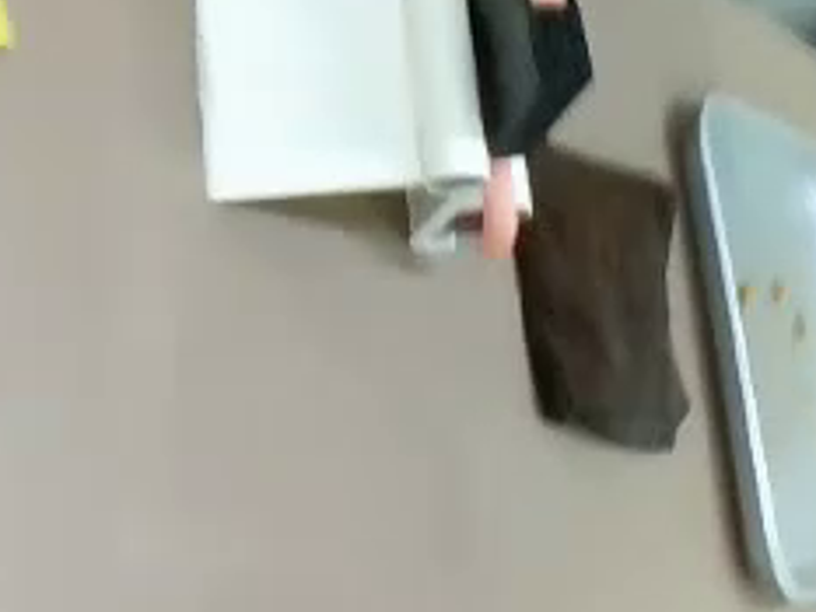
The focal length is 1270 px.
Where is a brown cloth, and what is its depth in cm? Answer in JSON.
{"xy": [593, 246], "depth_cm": 71.1}
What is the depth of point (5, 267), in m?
0.402
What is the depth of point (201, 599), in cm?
43.9
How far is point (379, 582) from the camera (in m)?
0.521
